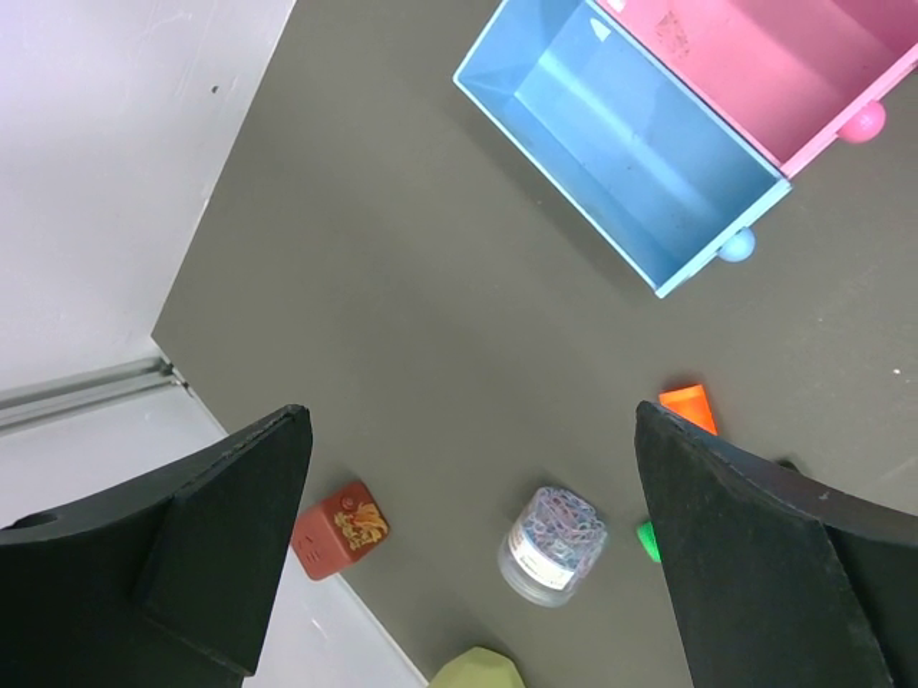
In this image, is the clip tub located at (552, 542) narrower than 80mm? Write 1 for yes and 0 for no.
1
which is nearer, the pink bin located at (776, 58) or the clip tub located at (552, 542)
The pink bin.
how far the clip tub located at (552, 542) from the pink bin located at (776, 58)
308mm.
